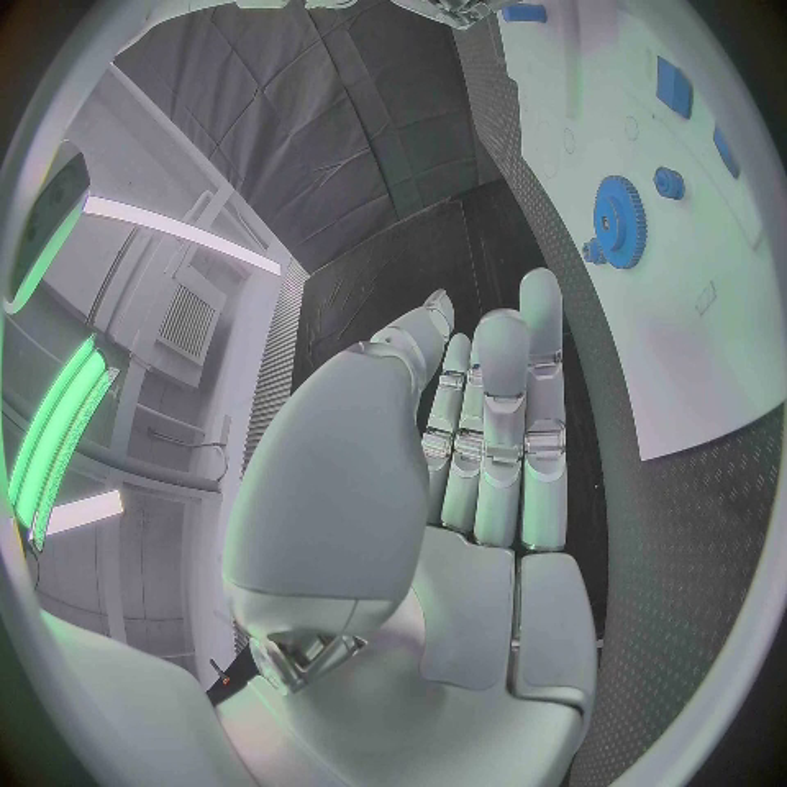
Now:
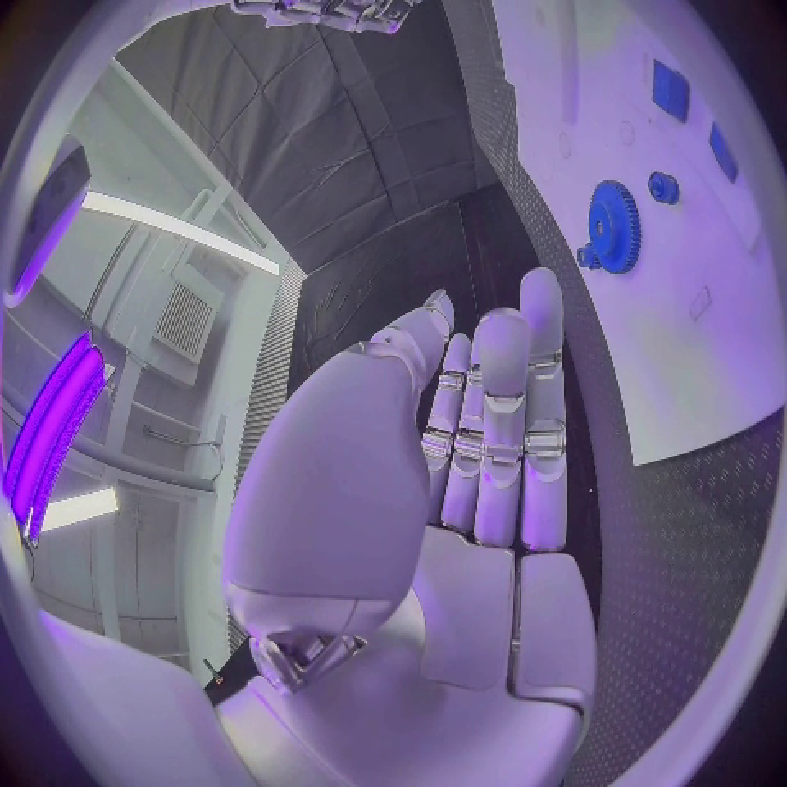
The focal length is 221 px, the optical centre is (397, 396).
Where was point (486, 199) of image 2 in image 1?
[488, 195]
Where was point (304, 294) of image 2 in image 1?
[306, 294]
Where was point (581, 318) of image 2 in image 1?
[586, 314]
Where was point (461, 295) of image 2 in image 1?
[463, 294]
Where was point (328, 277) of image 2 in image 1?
[331, 277]
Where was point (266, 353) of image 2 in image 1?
[270, 353]
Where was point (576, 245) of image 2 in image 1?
[581, 240]
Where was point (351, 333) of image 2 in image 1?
[354, 333]
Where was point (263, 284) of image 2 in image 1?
[265, 285]
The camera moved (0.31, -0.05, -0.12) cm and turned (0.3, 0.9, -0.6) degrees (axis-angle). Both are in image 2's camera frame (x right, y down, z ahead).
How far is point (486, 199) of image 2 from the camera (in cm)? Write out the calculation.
In image 1: (488, 195)
Lens distortion: too large to triangulate
Estimated depth: about 93.8 cm
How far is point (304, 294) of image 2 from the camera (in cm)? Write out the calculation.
In image 1: (306, 294)
Lens distortion: too large to triangulate
Estimated depth: about 129.5 cm
